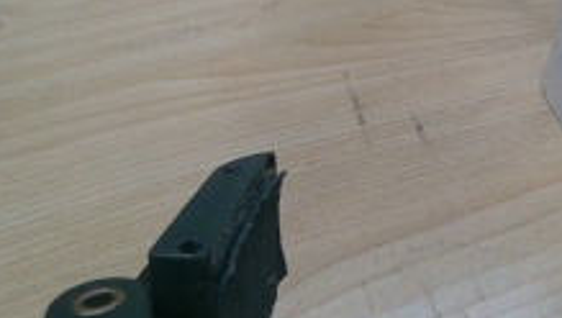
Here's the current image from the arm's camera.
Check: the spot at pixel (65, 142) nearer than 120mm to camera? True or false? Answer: false
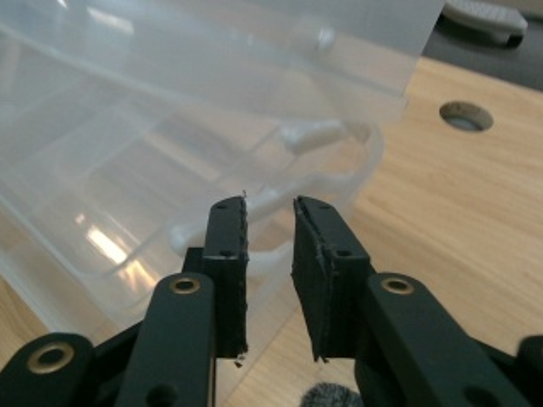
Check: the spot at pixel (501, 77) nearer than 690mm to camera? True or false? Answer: false
